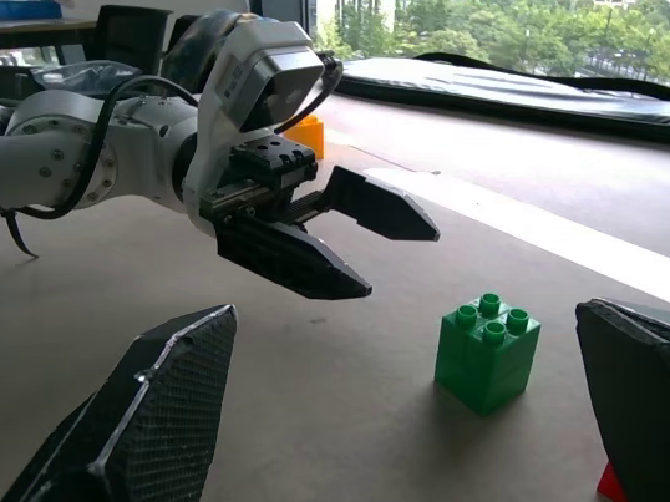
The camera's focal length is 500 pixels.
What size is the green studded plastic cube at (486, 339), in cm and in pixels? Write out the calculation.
Physical span ≈ 5.1 cm
Opposite edges: (470, 407), (498, 296)
Span in the image = √((498 − 470)² + (407 − 296)²) = 114 px
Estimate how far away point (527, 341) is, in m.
0.212
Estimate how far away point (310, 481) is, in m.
0.189
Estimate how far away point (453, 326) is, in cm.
21.4
